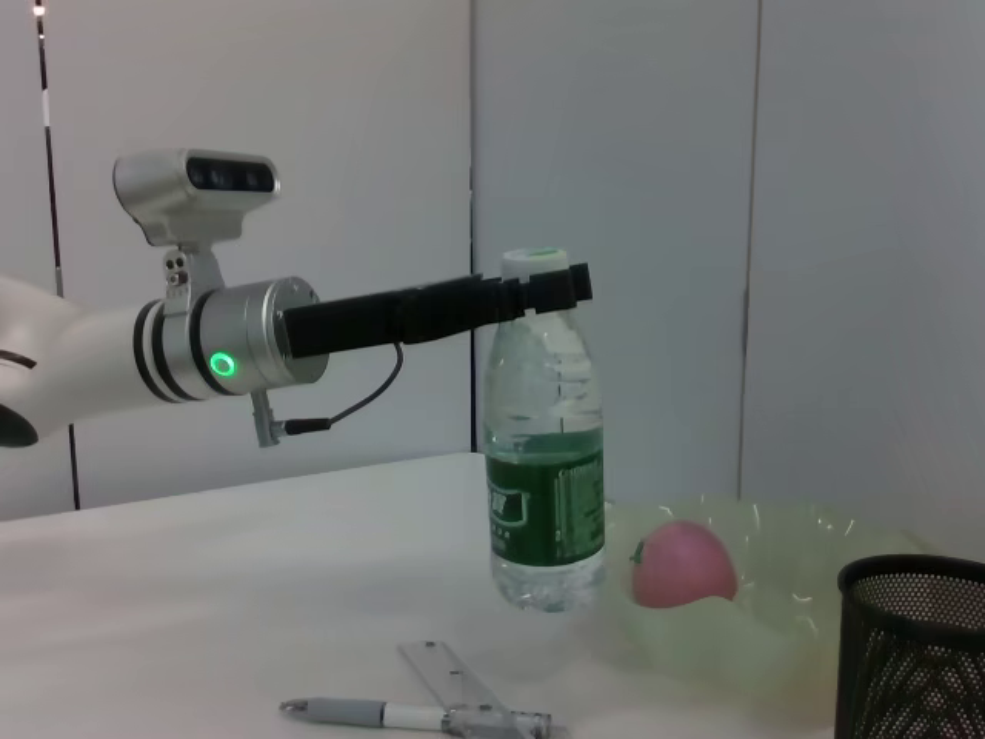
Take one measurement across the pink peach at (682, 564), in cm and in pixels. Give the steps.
Real size ≈ 5.8 cm
Edges: (637, 564), (731, 564)
Size in the image = 731 - 637 = 94 px
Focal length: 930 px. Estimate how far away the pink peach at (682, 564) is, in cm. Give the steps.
Depth = focal length * real size / size in the image = 930 * 5.8 / 94 = 57.4 cm
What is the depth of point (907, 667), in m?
0.358
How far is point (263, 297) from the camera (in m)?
0.484
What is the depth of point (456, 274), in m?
1.011
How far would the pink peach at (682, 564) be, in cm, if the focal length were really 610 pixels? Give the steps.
Depth = focal length * real size / size in the image = 610 * 5.8 / 94 = 37.6 cm
